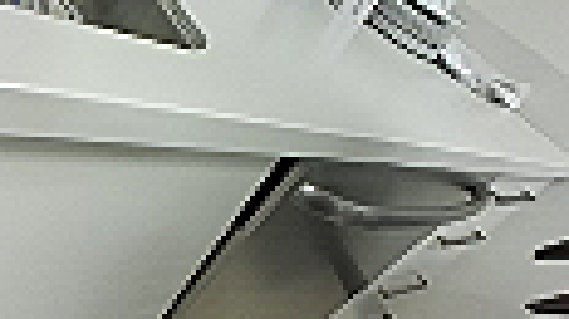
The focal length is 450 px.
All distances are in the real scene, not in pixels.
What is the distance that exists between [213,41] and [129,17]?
0.153 meters

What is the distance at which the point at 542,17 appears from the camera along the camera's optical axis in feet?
4.582

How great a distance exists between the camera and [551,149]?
4.086 feet

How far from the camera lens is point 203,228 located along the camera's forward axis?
1.811ft

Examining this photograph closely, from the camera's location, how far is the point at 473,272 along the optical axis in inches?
58.08

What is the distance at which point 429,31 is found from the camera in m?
1.184

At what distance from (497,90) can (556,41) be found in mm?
236

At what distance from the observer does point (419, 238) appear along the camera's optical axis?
1.070m

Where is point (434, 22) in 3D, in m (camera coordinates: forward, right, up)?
(1.190, 0.374, 0.348)

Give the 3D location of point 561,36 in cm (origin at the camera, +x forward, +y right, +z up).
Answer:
(136.8, 77.8, 34.7)

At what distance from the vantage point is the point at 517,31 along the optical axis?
4.706 ft

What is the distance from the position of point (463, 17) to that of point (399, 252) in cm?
86.9

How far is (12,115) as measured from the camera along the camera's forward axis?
26.8cm

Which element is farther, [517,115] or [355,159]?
[517,115]

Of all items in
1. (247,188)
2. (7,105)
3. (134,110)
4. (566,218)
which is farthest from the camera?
(566,218)

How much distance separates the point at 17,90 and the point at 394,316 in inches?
63.05

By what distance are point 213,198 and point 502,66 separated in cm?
124.0

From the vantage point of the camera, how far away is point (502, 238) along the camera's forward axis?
1.426 m

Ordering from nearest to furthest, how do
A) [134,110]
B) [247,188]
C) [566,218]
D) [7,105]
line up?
[7,105] → [134,110] → [247,188] → [566,218]

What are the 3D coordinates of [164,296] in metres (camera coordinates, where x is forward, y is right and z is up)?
(0.643, -0.179, -0.205)

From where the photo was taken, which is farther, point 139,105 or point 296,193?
point 296,193

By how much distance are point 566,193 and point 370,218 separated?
99.2 centimetres

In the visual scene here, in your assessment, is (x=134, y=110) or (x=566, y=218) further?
(x=566, y=218)
